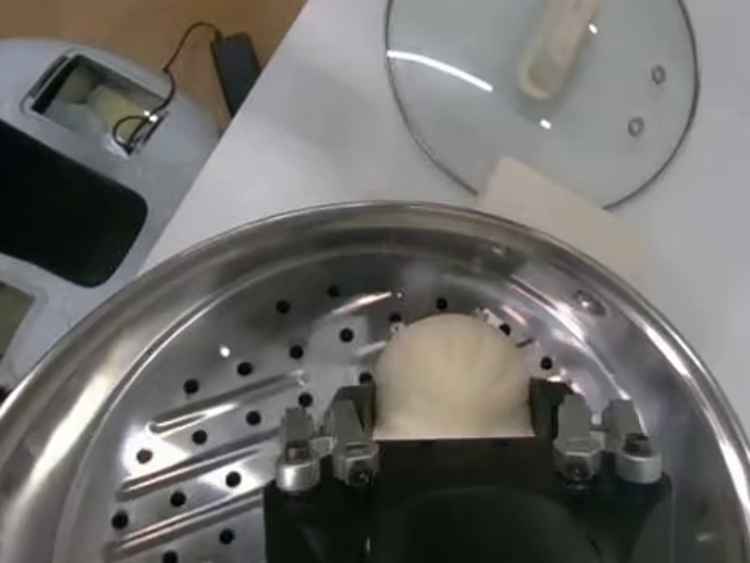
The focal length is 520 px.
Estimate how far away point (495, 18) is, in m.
0.445
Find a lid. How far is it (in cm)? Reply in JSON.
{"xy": [541, 81], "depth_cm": 40.4}
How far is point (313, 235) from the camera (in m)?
0.242
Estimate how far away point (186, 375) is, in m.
0.236
